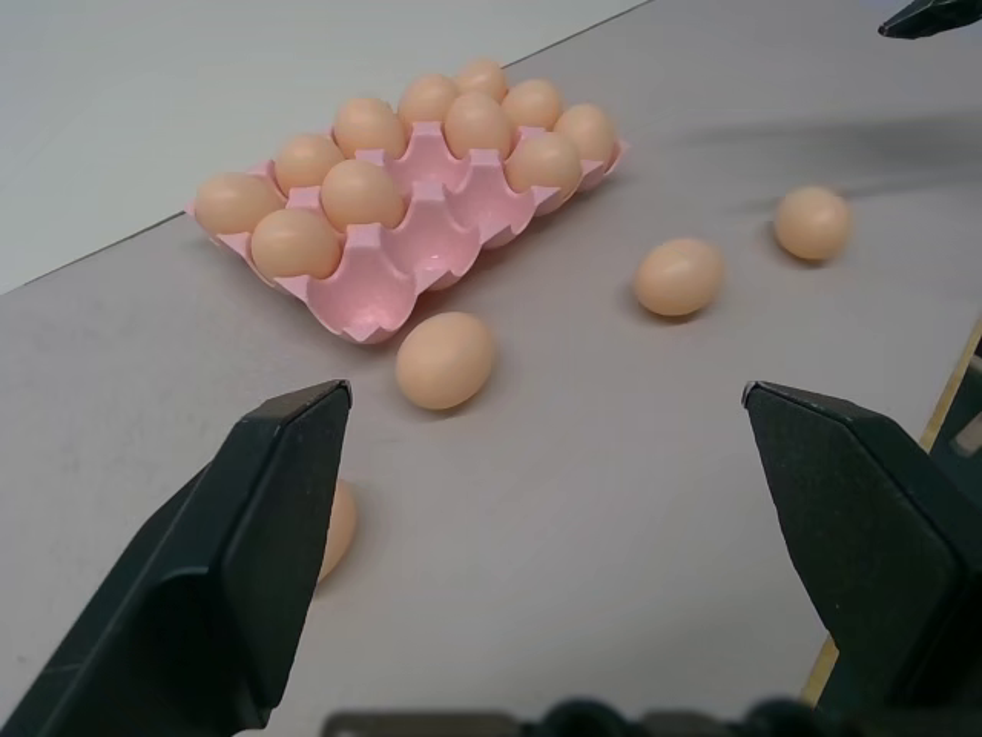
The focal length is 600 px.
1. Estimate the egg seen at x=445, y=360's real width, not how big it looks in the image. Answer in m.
Around 0.042 metres across.
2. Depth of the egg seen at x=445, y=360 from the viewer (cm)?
Maybe 24.3 centimetres.
